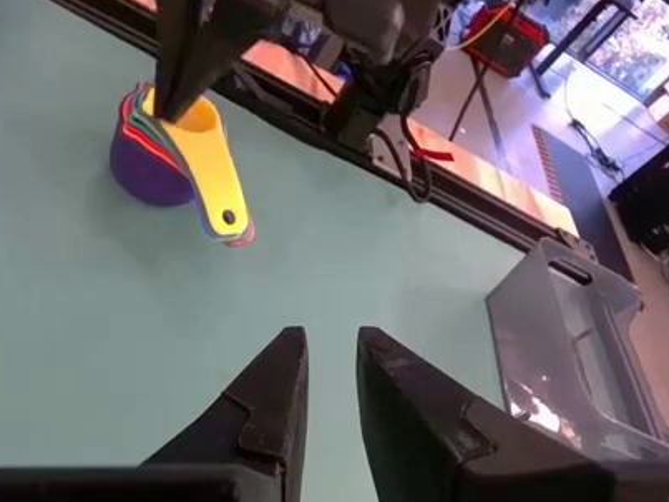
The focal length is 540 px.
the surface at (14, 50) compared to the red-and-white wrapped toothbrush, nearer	Can't see any red-and-white wrapped toothbrush.
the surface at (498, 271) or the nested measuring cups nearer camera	The nested measuring cups.
